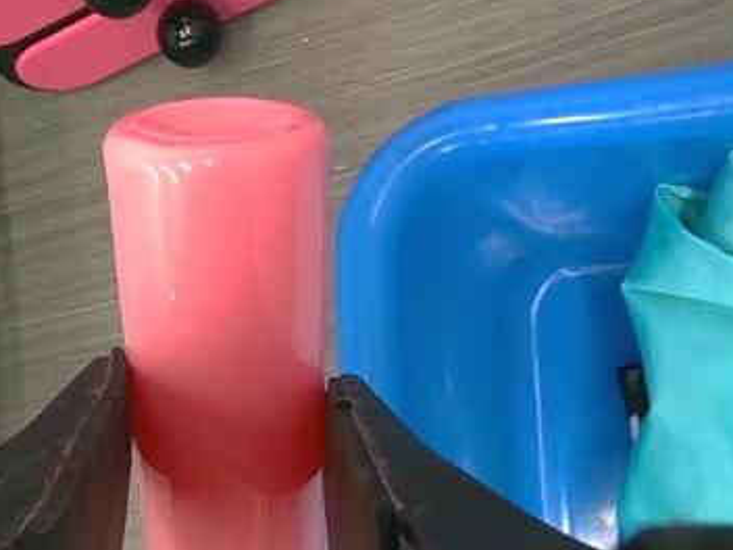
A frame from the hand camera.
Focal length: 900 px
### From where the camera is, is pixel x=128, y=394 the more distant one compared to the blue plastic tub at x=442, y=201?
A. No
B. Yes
A

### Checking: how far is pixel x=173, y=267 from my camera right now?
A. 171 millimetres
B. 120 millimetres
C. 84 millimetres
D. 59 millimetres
B

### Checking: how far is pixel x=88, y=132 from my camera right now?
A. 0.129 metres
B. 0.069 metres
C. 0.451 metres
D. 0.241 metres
C

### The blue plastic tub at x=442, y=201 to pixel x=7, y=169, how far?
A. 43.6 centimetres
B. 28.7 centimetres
B

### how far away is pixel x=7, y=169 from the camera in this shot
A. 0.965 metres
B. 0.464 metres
B

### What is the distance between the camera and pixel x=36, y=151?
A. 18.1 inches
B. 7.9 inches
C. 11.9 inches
A

